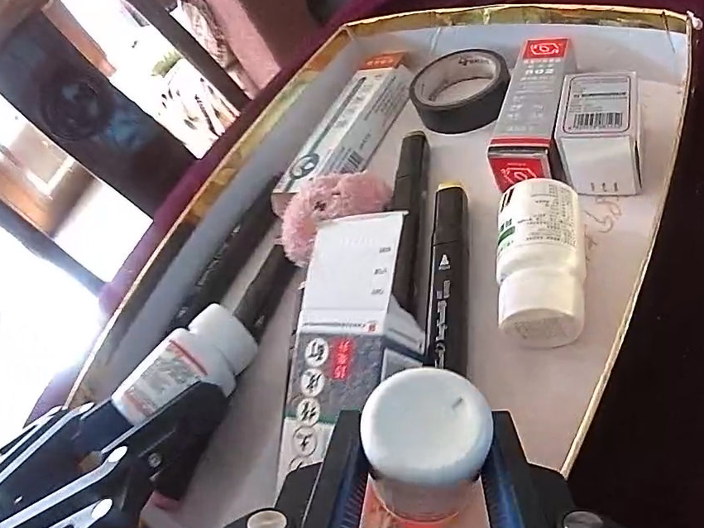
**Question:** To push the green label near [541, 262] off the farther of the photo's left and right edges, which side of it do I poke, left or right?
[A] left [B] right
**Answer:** [B] right

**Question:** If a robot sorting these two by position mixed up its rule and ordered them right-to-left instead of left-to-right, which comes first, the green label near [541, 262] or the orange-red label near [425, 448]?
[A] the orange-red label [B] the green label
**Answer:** [B] the green label

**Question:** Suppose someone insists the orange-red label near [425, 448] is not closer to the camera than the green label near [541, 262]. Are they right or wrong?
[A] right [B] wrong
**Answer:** [B] wrong

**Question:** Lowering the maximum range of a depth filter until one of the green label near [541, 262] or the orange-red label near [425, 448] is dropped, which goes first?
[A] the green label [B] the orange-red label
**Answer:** [A] the green label

